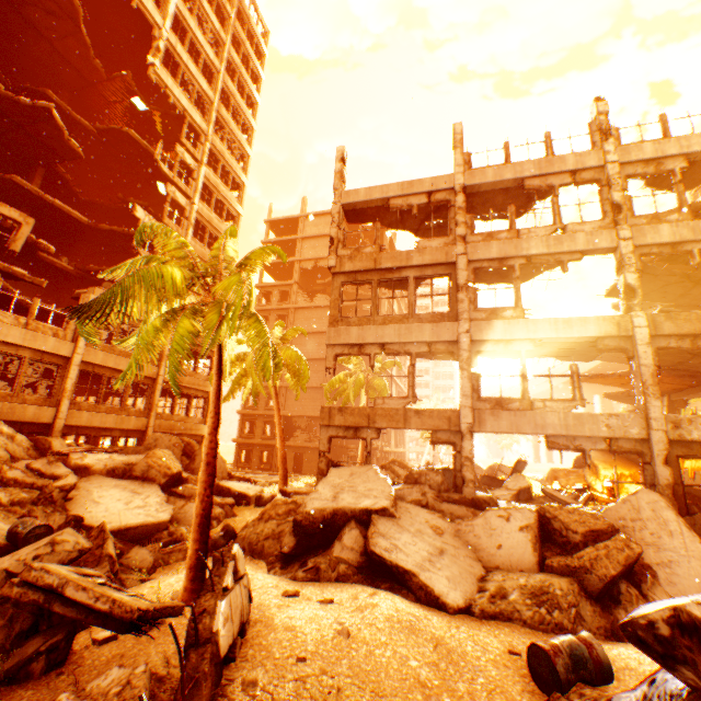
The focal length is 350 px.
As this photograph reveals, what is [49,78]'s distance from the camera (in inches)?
880

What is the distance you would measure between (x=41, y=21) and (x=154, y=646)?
30.1 metres

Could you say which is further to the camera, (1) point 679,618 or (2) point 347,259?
(2) point 347,259

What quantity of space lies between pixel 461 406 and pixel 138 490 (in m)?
11.3

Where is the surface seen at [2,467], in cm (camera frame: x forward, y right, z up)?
(1027, -1019, -342)

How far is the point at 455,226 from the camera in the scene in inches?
521

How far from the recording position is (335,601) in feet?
20.3

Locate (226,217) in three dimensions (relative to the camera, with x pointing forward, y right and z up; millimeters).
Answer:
(29766, -10557, 11302)

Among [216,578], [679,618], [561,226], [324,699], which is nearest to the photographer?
[679,618]

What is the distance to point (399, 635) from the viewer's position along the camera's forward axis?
5109 mm

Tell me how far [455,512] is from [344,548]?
379 centimetres

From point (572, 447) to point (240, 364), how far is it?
63.2 ft

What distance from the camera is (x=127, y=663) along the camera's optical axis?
4676 mm

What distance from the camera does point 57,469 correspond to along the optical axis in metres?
11.7

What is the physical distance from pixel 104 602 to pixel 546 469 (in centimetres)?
8224

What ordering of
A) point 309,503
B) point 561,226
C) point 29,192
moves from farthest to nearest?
point 29,192
point 561,226
point 309,503

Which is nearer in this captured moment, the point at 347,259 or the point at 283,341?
the point at 347,259

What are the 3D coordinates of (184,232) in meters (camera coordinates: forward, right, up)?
(23.39, -11.07, 7.86)

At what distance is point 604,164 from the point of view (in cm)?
1216

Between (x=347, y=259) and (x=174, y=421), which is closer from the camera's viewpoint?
(x=347, y=259)

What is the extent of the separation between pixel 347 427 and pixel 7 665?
8990mm

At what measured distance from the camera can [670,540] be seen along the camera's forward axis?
7430 mm

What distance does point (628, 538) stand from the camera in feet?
22.7
